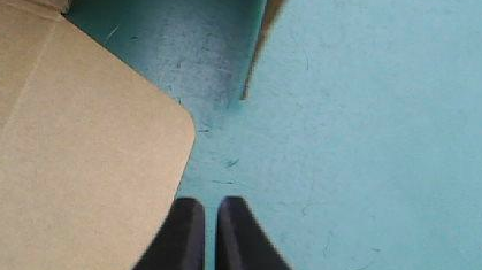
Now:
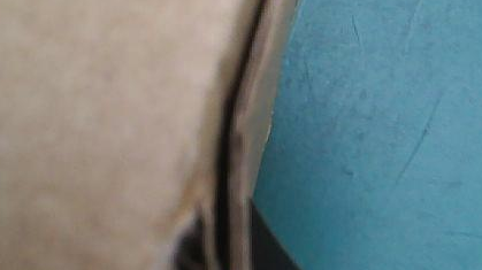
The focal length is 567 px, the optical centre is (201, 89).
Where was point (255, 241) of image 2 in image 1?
on the gripper
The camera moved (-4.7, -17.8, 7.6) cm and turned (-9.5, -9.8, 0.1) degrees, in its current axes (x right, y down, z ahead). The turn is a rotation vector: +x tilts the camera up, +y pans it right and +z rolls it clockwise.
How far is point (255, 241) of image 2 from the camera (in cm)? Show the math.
In image 1: it moves with the camera, so can't triangulate
Depth: about 9.8 cm
